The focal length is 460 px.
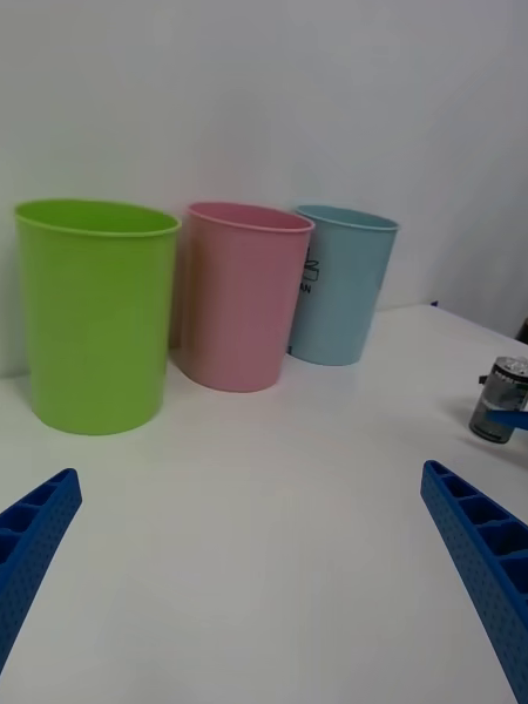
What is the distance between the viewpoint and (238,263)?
51.8cm

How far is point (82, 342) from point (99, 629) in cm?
24.2

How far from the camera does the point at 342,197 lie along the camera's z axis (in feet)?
2.476

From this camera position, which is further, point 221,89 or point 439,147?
point 439,147

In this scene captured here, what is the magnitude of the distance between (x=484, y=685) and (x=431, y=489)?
10.39 inches

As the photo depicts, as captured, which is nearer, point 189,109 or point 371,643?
point 371,643

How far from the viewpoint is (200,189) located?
23.47 inches

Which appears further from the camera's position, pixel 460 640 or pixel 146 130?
pixel 146 130

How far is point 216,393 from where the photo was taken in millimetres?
587

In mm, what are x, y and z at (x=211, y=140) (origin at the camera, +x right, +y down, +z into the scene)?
(-66, -266, 574)

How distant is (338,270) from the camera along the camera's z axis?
63.2 cm

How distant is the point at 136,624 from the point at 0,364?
0.366m

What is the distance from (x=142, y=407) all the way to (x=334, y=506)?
0.730 feet

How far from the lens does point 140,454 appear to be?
45.9 cm

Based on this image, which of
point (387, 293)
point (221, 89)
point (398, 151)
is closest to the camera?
point (221, 89)

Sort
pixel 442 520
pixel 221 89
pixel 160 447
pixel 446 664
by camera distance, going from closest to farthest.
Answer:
pixel 442 520
pixel 446 664
pixel 160 447
pixel 221 89

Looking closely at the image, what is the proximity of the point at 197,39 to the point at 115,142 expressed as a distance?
149 mm

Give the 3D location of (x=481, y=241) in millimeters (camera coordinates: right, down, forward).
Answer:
(507, -259, 1078)

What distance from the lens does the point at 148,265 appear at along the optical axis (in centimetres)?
42.6

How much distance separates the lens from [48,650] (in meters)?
0.285

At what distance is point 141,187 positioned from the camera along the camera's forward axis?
1.802 ft

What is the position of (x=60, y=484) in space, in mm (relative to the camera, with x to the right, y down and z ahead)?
(-61, 39, 136)

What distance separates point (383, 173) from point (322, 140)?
0.525 ft
